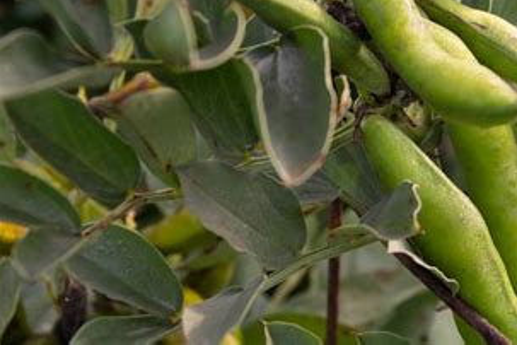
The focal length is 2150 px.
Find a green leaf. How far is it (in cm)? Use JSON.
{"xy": [296, 103], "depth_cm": 76.7}
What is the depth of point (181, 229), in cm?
106.8
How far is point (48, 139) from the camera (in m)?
0.819
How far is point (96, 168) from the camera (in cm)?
84.0
